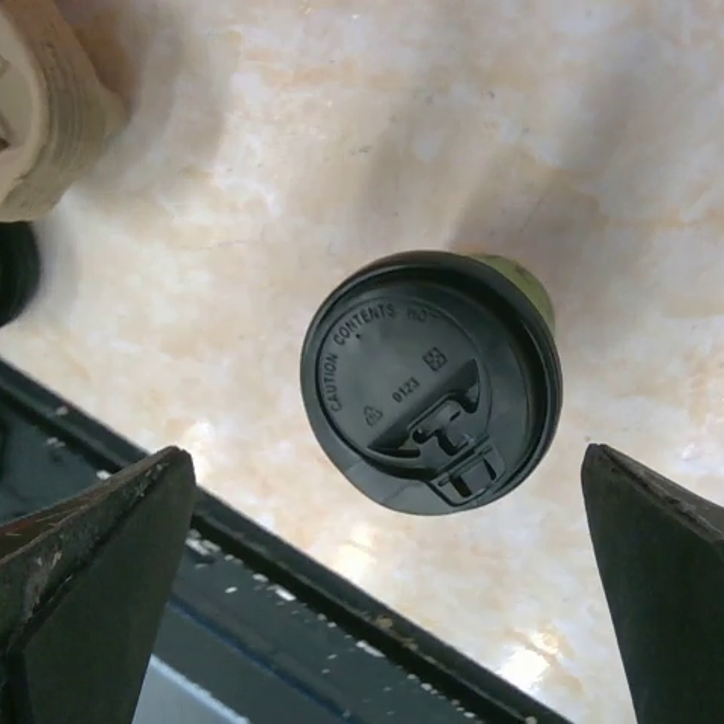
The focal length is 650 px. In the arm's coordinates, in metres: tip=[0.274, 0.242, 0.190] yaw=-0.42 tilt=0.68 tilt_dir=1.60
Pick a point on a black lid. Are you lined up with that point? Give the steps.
Black lid: at (429, 347)
Spot straight below the gripper: (455, 384)
Gap right in the image ≈ -0.009 m
Gap up in the image ≈ 0.011 m
Image right, in the arm's axes = (cos(yaw), sin(yaw)) = (cos(-0.42), sin(-0.42)) = (0.913, -0.408)
Image up, in the arm's axes = (-sin(yaw), cos(yaw)) = (0.408, 0.913)
Move = gap right * image right + gap up * image up = -0.009 * (0.913, -0.408) + 0.011 * (0.408, 0.913) = (-0.004, 0.014) m
New position = tip + move = (0.274, 0.242) + (-0.004, 0.014) = (0.270, 0.256) m
Length of the move = sqrt((-0.004)^2 + 0.014^2) = 0.015 m
Lined up (within 0.02 m)? 0.015 < 0.02, so yes
